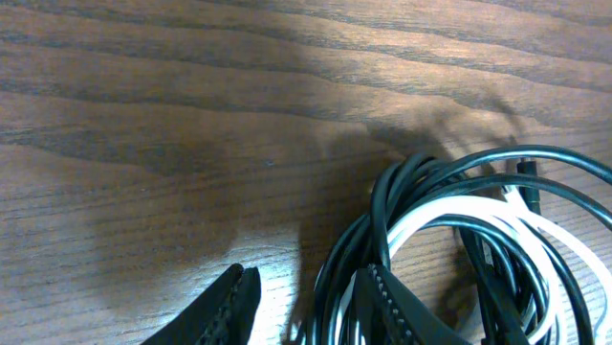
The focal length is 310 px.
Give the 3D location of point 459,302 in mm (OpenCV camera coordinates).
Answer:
(71, 61, 145)

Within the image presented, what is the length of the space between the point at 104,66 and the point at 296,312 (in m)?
0.11

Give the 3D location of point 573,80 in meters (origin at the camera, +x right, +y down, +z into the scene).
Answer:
(0.136, -0.047, 0.158)

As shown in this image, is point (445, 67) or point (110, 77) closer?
point (110, 77)

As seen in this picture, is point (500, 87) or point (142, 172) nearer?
point (142, 172)

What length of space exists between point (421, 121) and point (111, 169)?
117 millimetres

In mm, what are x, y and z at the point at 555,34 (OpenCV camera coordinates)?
(122, -68, 152)

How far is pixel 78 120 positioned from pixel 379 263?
10.2 centimetres

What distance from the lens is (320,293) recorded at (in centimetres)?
11.0

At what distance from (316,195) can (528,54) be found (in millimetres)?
124

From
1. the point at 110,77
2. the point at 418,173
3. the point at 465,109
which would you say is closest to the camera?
the point at 110,77

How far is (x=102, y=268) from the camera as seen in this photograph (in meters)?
0.10

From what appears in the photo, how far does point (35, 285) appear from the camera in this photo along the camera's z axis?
9.3 cm

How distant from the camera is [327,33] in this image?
115 millimetres

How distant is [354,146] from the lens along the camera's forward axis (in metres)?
0.12

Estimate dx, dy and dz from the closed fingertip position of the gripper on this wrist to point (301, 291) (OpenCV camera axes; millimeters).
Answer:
(-2, 12, 25)

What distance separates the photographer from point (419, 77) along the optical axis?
0.13 m

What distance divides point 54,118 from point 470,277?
6.88 inches

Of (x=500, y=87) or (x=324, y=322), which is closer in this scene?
(x=324, y=322)

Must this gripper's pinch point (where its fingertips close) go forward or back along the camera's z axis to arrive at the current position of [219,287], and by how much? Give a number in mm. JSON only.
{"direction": "back", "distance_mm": 22}

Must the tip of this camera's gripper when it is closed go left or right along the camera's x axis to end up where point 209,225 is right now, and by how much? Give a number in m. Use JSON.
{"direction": "left", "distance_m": 0.033}

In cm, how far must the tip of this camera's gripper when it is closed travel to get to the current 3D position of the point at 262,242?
2.6

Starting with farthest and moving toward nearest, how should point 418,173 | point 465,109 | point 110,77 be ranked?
1. point 465,109
2. point 418,173
3. point 110,77

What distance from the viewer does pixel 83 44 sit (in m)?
0.09

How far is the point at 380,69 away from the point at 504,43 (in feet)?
0.22

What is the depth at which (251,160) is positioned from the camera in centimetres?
11.0

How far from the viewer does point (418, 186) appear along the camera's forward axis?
114mm
